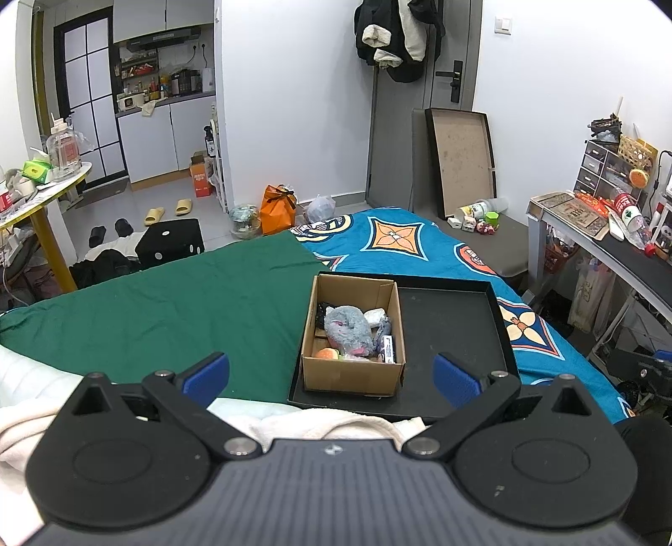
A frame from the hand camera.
Prompt: Depth-wise, point (202,29) or point (227,292): which comes first?
Response: Pretty sure it's point (227,292).

Prompt: Depth-wise, point (333,243) or point (167,124): which comes first?
Response: Pretty sure it's point (333,243).

Prompt: Depth-wise, point (468,323) or point (367,182): which comes first?
Response: Pretty sure it's point (468,323).

Prompt: Could you estimate how far point (374,45) is from the camera (cm)?
Response: Approximately 110.7 cm.

Prompt: How far do you reckon point (227,292) is from point (333,243) (cm)?
Response: roughly 31.4 cm

Prompt: Can you measure point (367,182) to point (167,124) (cm)?
Response: Estimated: 174.5 cm.

